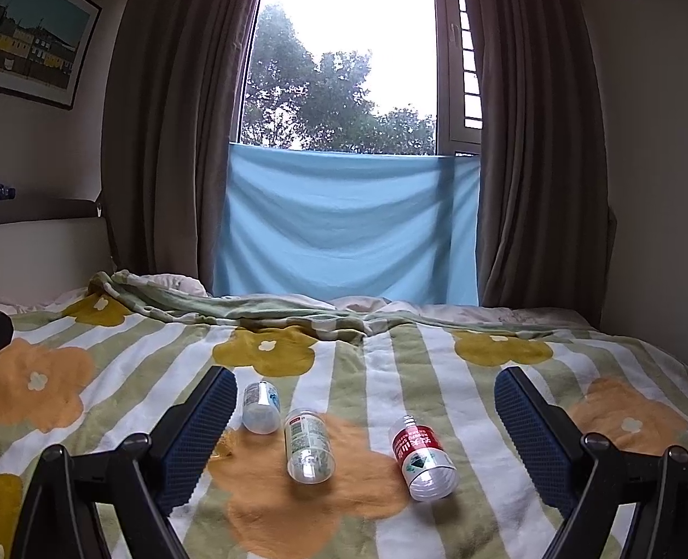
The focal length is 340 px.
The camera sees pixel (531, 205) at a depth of 43 in.
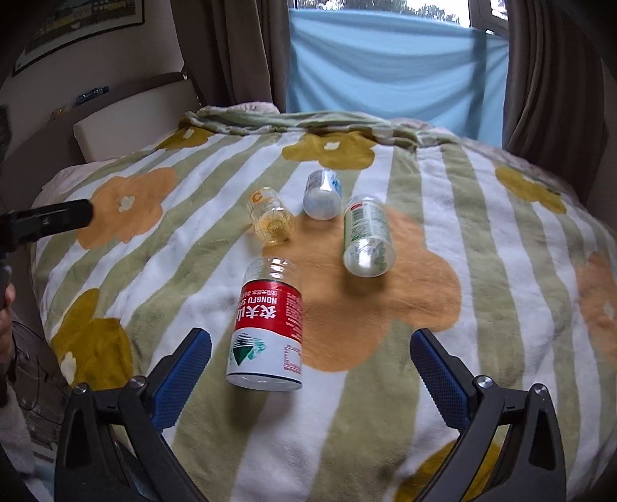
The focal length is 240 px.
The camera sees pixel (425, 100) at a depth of 32 in.
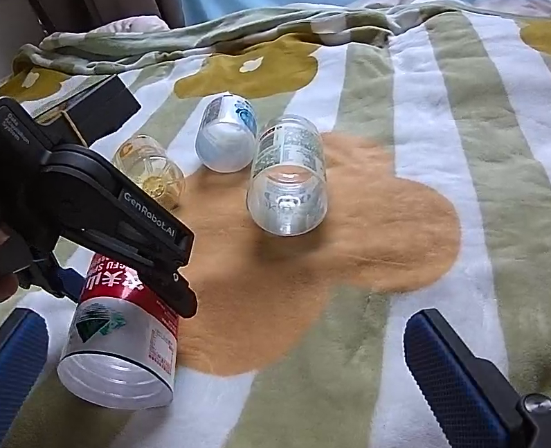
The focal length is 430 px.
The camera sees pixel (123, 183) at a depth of 7 in.
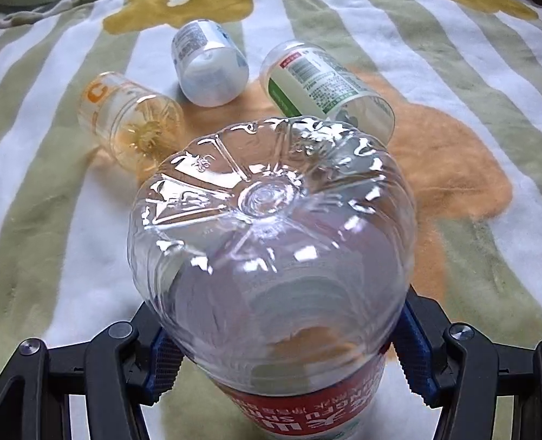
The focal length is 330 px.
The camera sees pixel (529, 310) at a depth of 6 in.
